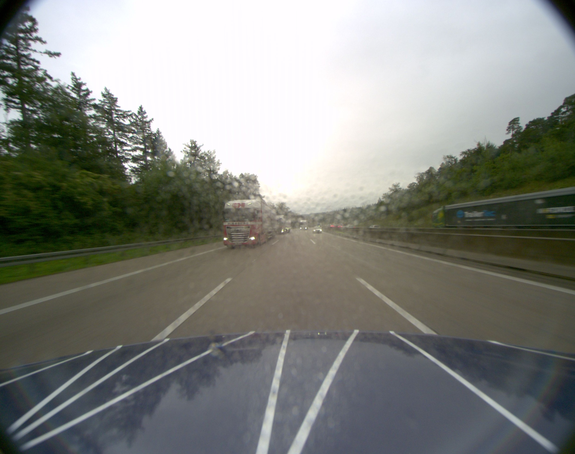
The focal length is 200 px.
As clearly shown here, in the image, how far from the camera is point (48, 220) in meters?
10.8

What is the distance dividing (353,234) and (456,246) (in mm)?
16163

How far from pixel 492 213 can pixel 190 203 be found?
33.9 meters

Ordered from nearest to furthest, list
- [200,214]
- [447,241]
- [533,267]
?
[533,267] < [447,241] < [200,214]

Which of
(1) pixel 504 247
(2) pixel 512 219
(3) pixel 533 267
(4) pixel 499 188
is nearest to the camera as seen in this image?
(3) pixel 533 267

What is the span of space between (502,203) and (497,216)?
1364 millimetres

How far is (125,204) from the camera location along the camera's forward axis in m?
16.9

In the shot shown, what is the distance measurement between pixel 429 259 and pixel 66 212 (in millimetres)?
20044

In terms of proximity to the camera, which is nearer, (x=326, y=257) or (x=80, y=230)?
(x=326, y=257)

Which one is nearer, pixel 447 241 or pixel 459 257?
pixel 459 257

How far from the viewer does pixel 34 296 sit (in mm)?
5332

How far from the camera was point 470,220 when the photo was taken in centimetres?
2396

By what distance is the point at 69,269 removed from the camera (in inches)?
335

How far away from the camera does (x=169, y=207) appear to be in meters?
22.5

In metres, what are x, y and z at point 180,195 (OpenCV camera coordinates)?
(-11.79, -3.64, 21.97)

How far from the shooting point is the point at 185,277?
7033 mm

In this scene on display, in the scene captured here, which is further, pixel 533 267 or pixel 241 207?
pixel 241 207

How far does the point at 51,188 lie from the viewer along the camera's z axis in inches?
443

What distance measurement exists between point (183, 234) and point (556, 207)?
34.6 meters

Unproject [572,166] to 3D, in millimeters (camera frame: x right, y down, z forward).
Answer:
(39683, -8826, 28256)

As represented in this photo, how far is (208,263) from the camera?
975cm

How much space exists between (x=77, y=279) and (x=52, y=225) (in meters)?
6.60

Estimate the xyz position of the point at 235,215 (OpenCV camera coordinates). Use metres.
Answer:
(-4.32, -1.12, 16.30)
